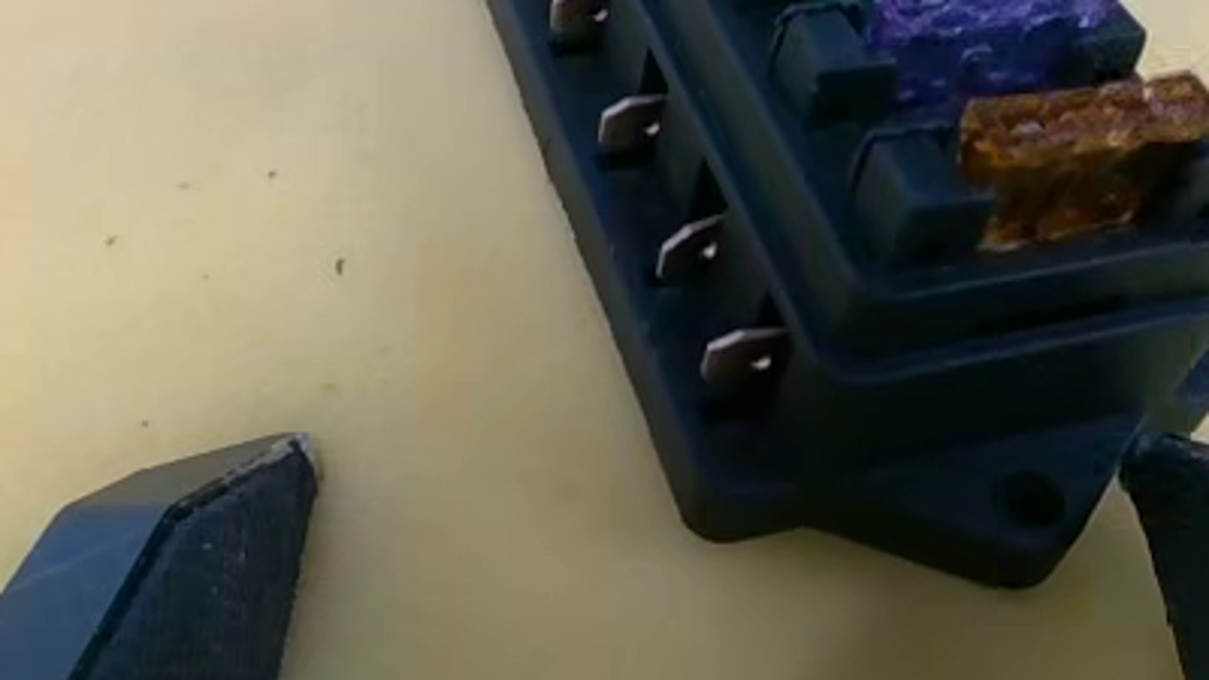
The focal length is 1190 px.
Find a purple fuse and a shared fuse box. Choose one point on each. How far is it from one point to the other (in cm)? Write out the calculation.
Purple fuse: pixel (977, 28), depth ≈ 8.9 cm
Shared fuse box: pixel (908, 246), depth ≈ 8.2 cm
Offset across the image ≈ 1.8 cm
Depth offset = 8.9 - 8.2 = 0.7 cm
Distance = √(offset across the image² + depth offset²) = √(1.8² + 0.7²) = 1.9 cm
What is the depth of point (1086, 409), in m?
0.097
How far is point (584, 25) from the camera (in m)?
0.119
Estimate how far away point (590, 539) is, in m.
0.103
